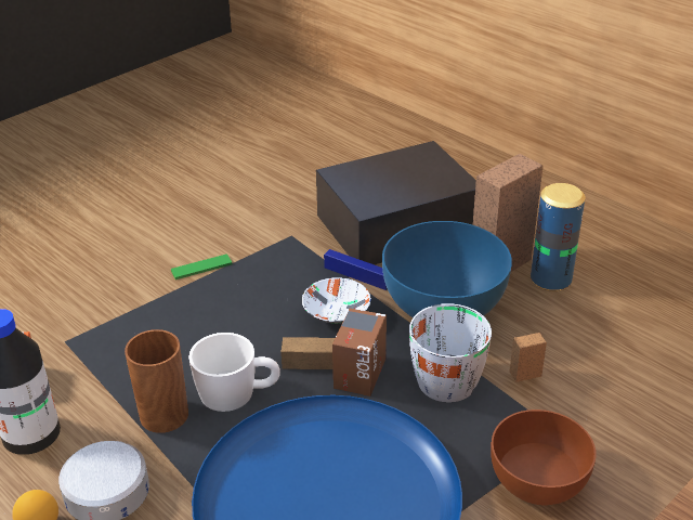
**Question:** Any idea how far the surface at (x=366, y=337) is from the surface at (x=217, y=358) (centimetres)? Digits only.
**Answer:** 17.6

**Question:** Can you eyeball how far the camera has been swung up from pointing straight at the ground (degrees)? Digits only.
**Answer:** 53

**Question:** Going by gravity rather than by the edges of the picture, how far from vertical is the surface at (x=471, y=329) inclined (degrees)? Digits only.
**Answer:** 6

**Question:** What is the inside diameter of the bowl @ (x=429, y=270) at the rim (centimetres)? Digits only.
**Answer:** 14.9

